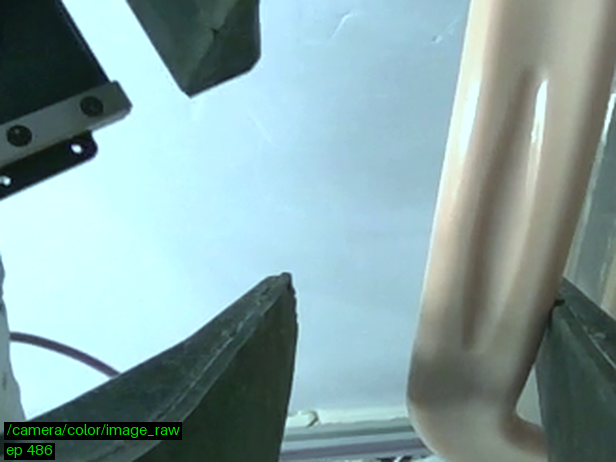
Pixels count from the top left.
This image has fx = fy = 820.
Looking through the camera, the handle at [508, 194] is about 0.112 m away.
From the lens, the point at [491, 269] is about 0.118 m away.
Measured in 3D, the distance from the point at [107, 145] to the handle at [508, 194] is 0.659 m.
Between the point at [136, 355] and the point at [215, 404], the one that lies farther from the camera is the point at [136, 355].
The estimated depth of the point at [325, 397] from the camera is 0.952 m.
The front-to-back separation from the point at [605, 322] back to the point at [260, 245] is 0.703 m.
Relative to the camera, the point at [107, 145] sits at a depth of 0.736 m.
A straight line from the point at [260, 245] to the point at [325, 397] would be 0.235 m long.
